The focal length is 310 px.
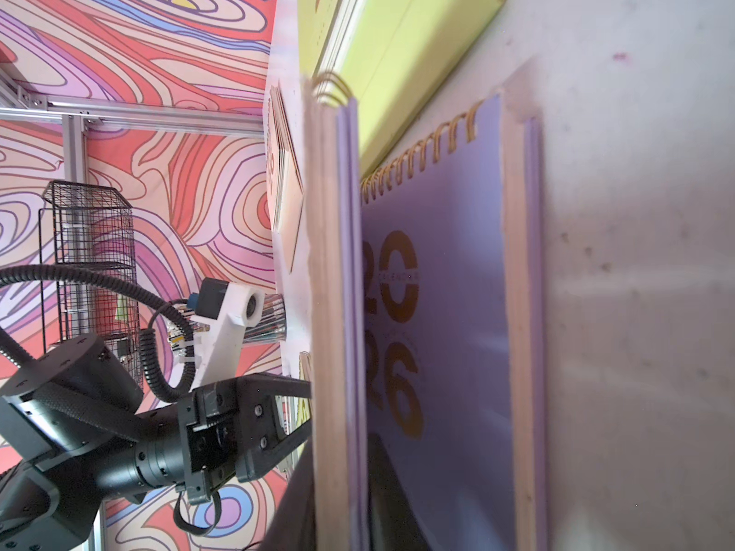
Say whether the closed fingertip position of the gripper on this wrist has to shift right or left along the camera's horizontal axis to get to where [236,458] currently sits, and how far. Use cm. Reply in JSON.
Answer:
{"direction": "left", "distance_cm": 9.1}

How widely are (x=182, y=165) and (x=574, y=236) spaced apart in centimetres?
79.2

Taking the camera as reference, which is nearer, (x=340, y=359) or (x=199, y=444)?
(x=340, y=359)

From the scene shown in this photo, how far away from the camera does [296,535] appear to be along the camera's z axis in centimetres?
6.0

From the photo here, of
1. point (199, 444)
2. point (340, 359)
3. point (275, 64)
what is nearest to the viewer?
point (340, 359)

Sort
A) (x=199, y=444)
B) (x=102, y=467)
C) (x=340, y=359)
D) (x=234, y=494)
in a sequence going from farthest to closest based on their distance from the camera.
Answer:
1. (x=234, y=494)
2. (x=102, y=467)
3. (x=199, y=444)
4. (x=340, y=359)

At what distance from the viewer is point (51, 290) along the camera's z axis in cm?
55.2

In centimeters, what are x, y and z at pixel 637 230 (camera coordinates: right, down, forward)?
(5.5, -0.8, 6.6)

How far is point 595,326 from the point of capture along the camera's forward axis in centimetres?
7.6

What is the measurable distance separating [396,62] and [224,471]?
25.5cm

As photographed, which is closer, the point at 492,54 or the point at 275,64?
the point at 492,54

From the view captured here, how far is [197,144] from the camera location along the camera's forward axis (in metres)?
0.689

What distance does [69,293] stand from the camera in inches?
21.45

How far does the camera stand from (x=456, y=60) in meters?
0.106

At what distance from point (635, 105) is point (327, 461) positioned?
9.2 centimetres

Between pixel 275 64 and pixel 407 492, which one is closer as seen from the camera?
pixel 407 492

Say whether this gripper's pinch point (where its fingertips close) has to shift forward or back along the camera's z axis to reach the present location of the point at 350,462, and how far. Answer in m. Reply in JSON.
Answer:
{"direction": "back", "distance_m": 0.029}

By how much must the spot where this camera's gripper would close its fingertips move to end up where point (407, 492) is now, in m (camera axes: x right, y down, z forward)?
(0.023, 0.036, 0.039)

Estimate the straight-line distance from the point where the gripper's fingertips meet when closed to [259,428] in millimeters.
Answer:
163

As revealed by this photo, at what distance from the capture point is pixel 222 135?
27.95 inches

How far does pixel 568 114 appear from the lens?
3.01 inches

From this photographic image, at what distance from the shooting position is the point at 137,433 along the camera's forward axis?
0.732 ft

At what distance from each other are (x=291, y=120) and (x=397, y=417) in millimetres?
374

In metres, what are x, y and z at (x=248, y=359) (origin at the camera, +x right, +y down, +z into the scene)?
(-0.270, 0.177, 0.680)

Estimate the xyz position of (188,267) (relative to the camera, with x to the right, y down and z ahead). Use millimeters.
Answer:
(-402, -17, 663)

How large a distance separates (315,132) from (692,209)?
0.070 m

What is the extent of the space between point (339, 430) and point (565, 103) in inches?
3.45
